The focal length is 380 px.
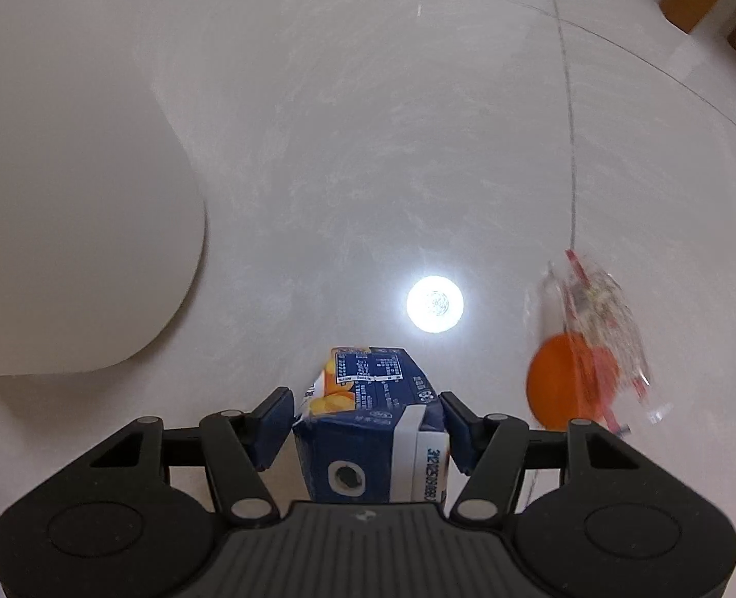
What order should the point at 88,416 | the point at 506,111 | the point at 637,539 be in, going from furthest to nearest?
the point at 506,111 > the point at 88,416 > the point at 637,539

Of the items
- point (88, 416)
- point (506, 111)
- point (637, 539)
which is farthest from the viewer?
point (506, 111)

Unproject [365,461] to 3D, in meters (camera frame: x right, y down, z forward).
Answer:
(-0.001, 0.046, 0.106)

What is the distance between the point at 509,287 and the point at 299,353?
0.480 feet

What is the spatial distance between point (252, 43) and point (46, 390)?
13.93 inches

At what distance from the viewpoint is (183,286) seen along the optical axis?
9.60 inches

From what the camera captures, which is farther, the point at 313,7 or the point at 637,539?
the point at 313,7

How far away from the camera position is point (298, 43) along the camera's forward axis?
299 millimetres

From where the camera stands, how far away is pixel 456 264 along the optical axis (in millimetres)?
259

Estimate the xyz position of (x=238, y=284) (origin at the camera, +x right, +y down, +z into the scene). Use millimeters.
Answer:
(-86, -10, 252)

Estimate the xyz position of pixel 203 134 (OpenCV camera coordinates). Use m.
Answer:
(-0.132, -0.134, 0.277)

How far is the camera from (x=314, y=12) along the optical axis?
30.9cm

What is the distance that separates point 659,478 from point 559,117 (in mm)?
324

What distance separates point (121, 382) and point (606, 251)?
374 mm

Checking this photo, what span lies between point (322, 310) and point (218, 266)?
79 millimetres

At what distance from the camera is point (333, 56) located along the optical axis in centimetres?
29.5

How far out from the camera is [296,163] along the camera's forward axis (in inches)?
10.70

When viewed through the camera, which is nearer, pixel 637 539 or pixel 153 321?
pixel 637 539

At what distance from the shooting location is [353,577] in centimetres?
4.3

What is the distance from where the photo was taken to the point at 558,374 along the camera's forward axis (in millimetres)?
245

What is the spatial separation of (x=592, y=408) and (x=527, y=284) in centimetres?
10.0

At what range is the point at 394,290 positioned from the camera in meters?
0.25
